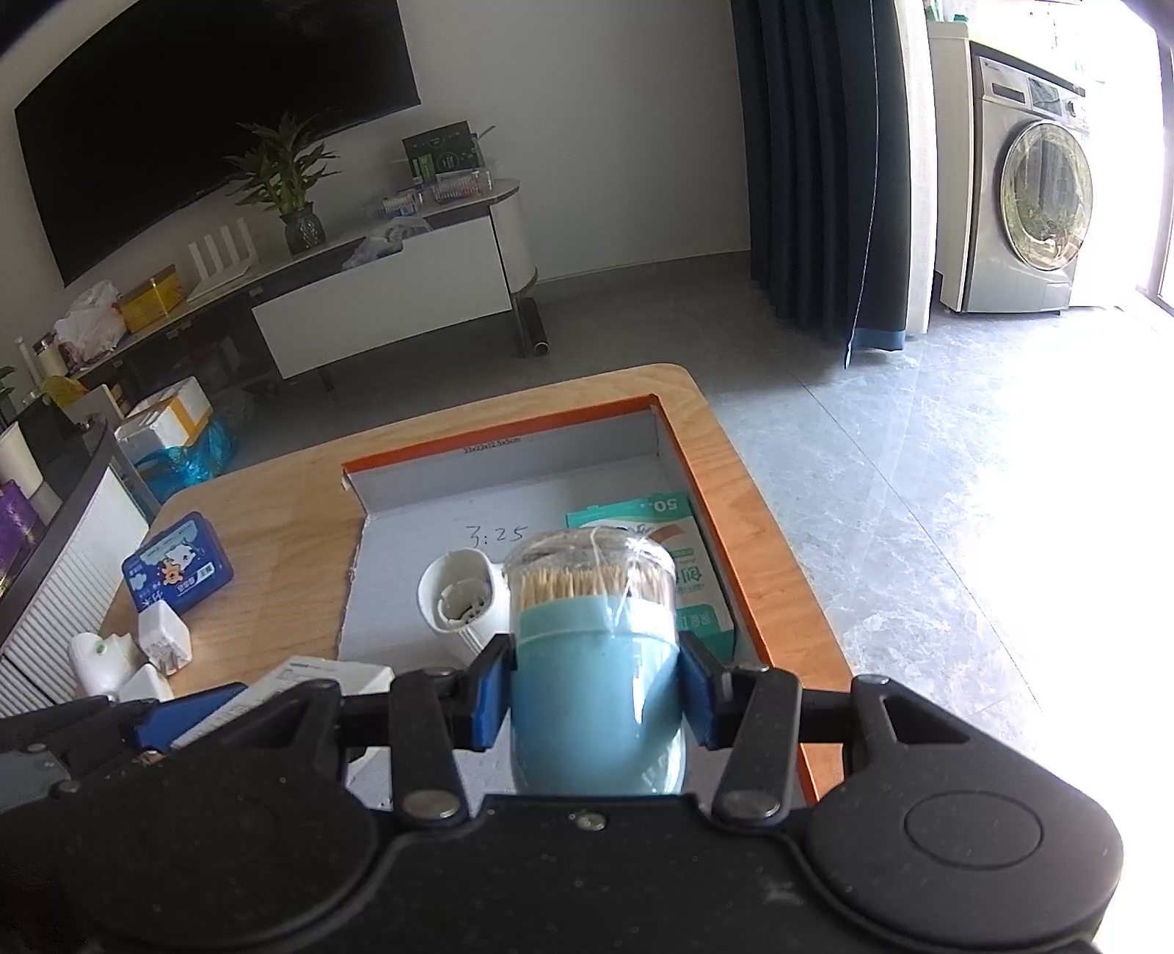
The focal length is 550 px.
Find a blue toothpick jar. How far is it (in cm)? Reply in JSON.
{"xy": [595, 661], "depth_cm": 10.9}
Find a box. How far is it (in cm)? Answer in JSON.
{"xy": [698, 580], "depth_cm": 25.1}
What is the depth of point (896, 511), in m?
0.787
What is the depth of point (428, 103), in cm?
110.0
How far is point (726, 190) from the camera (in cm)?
139.0
